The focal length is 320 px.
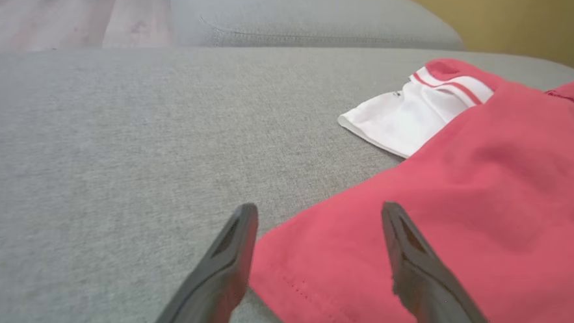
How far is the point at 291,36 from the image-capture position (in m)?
0.528

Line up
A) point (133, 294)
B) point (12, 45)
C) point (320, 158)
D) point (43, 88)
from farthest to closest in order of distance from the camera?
point (12, 45)
point (43, 88)
point (320, 158)
point (133, 294)

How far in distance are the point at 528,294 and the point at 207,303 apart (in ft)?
0.409

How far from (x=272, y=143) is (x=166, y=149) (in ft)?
0.203

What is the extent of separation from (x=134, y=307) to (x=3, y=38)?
59.07 inches

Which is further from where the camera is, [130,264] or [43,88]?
[43,88]

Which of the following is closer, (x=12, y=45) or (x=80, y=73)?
(x=80, y=73)

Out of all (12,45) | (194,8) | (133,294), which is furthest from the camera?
(12,45)

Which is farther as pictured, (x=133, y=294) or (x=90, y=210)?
(x=90, y=210)

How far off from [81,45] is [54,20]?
11.56 inches

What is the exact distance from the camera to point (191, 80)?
264 mm

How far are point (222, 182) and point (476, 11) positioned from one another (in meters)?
0.757

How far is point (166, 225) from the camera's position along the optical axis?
15.1 centimetres

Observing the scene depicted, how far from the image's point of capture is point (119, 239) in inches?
5.67

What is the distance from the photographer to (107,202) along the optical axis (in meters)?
0.159

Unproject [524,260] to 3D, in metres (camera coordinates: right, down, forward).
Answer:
(0.103, 0.043, 0.124)

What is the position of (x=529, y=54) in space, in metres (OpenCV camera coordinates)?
(0.519, -0.231, 0.641)

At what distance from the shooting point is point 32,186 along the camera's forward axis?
163 mm

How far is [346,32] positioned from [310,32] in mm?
66

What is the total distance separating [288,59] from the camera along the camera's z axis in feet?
1.065

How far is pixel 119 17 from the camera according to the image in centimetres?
146.0

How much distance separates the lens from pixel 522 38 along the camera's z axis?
62.2 centimetres

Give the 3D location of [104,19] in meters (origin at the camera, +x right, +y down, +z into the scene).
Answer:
(-0.758, -0.590, 1.426)
